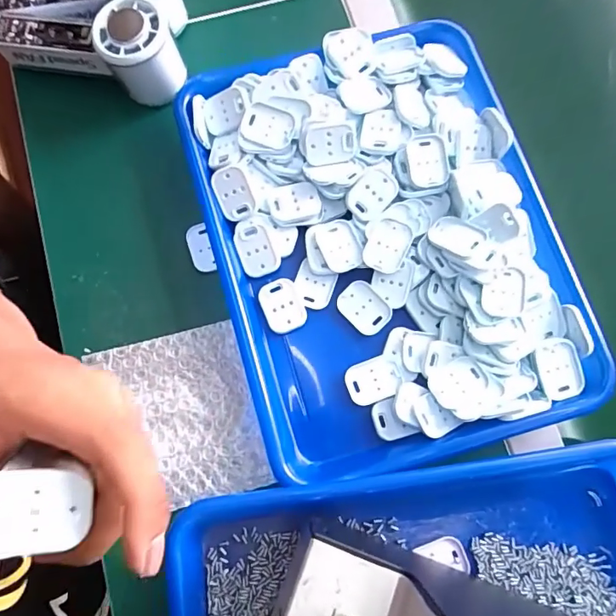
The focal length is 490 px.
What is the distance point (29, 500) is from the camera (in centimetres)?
17.9

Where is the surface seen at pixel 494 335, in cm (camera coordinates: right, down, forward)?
(13.1, 1.9, 34.2)

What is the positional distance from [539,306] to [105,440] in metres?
0.30

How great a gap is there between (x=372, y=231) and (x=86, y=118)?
0.27 meters

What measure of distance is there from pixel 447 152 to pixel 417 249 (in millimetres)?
84

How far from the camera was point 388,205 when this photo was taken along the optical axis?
14.82 inches

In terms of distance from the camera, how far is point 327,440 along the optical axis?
1.158 feet

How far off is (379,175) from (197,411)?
0.22 metres

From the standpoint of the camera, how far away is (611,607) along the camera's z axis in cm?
32.3

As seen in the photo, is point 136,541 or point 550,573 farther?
point 550,573

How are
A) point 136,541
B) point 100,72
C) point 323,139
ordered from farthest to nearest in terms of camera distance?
point 100,72 > point 323,139 > point 136,541

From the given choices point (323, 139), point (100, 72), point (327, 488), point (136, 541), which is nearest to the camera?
point (136, 541)

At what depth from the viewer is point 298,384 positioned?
1.205 feet

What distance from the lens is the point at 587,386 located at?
33.9 cm

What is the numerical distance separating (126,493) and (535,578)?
29.4 centimetres

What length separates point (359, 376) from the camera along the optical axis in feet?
1.17

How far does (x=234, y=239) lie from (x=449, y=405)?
200 millimetres

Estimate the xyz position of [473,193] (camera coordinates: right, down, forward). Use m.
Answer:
(0.125, -0.086, 0.370)

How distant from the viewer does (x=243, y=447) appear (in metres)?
0.35

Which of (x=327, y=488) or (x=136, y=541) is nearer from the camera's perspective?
(x=136, y=541)

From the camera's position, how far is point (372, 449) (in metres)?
0.35

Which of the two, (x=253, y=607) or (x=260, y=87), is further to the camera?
(x=260, y=87)

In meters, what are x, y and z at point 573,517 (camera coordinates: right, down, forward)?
(0.185, 0.146, 0.337)
